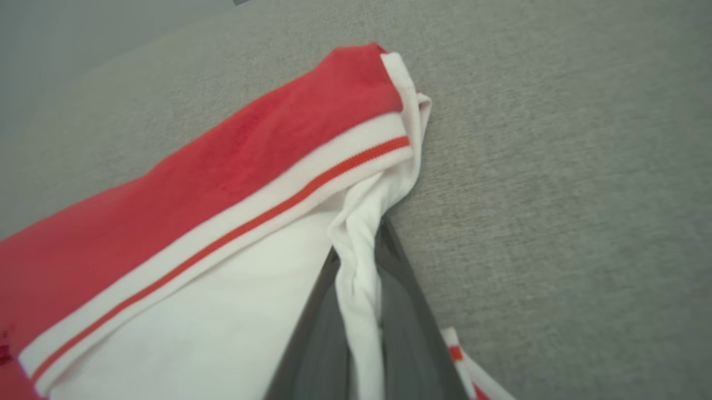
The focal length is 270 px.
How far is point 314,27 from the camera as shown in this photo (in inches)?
7.26

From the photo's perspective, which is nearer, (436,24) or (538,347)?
(538,347)

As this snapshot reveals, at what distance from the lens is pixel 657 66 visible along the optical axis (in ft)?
0.348

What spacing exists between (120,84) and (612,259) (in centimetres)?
33.7

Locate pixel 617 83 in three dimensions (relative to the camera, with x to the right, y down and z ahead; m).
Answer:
(0.107, -0.047, 0.106)

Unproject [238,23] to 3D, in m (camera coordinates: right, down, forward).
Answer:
(-0.097, -0.146, 0.223)

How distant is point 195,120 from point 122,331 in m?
0.116

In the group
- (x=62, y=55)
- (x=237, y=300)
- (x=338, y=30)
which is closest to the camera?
(x=237, y=300)

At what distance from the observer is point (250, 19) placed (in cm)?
22.1

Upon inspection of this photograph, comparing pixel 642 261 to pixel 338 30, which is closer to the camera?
pixel 642 261

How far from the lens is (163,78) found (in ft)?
0.682

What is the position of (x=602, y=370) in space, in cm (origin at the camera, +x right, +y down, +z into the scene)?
(6.5, 4.5, 6.8)

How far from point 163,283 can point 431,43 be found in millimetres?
169

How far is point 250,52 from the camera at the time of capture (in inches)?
7.43

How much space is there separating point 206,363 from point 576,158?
146mm

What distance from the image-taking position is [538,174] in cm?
9.6

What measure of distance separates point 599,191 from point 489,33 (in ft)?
0.319

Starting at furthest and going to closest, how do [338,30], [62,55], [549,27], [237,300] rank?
[62,55]
[338,30]
[549,27]
[237,300]

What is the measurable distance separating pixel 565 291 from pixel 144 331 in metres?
0.144

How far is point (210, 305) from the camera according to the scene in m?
0.099

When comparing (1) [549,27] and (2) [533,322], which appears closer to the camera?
(2) [533,322]

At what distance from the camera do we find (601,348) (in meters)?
0.070

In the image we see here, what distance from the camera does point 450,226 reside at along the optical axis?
0.095 m
